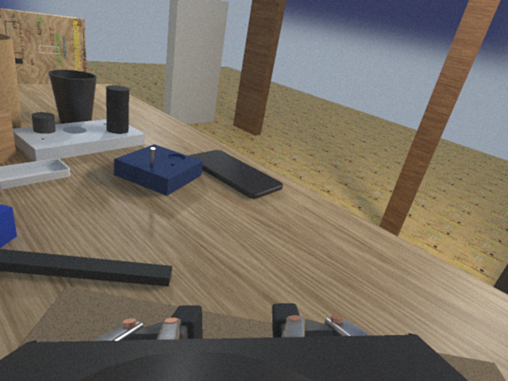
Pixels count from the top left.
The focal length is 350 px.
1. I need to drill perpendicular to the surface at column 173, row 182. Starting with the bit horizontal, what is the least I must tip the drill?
0°.
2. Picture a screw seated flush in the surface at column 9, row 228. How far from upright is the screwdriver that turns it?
90°.
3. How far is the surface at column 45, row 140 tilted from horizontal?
1°.
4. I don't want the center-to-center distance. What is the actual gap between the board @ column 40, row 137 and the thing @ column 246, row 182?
3.2 in.
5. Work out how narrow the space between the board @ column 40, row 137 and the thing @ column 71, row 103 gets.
1.0 in.
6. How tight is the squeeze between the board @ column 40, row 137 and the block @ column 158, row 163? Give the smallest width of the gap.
2.0 in.
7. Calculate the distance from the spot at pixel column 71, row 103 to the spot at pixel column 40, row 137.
4.2 in.
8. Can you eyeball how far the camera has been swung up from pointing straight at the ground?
64°.
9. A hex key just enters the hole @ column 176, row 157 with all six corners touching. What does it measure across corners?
1.0 in.
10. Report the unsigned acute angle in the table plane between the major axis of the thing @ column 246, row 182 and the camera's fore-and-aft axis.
52°.
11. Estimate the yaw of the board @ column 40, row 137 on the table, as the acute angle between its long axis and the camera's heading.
35°.
